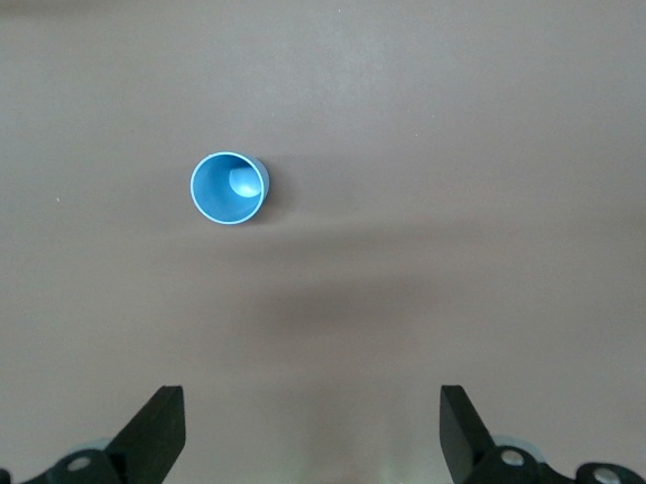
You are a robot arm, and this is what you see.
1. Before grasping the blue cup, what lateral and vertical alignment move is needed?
137 millimeters to the left and 91 millimeters up, roughly.
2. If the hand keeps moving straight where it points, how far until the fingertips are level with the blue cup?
415 millimeters ahead.
